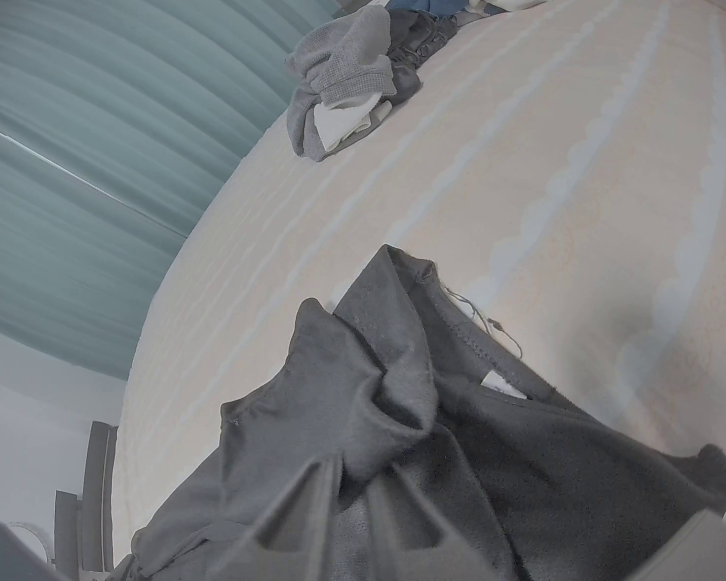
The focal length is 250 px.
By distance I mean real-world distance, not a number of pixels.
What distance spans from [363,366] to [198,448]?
0.261 meters

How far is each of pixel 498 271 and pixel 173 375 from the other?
53.1 cm

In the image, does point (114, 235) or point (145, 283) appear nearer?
point (114, 235)

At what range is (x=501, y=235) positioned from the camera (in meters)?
0.132

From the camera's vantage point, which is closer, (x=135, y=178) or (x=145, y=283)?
(x=135, y=178)

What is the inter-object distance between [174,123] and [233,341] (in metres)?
1.403

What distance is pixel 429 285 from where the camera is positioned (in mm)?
142

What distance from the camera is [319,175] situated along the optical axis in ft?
1.051

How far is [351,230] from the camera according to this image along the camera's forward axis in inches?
8.57

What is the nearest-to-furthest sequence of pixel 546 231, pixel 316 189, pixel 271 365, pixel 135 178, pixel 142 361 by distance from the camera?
1. pixel 546 231
2. pixel 271 365
3. pixel 316 189
4. pixel 142 361
5. pixel 135 178

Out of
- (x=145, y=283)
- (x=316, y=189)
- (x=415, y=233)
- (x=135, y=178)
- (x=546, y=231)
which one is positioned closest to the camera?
(x=546, y=231)

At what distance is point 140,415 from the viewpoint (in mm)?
483

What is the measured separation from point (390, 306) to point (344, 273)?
0.238ft

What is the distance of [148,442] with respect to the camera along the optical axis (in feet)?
1.212

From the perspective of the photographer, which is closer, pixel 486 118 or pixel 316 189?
pixel 486 118

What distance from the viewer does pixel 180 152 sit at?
1.072 m

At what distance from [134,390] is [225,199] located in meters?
0.750

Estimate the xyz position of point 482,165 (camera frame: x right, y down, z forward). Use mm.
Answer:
(83, -87, 162)

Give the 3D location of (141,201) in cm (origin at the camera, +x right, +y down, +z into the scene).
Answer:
(-120.4, -53.2, 109.2)

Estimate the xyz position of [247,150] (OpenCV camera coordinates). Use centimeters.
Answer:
(-61.2, -77.5, 123.2)

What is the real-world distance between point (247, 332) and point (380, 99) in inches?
12.23

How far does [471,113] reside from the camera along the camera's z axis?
0.194 meters

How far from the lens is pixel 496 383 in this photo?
0.098m
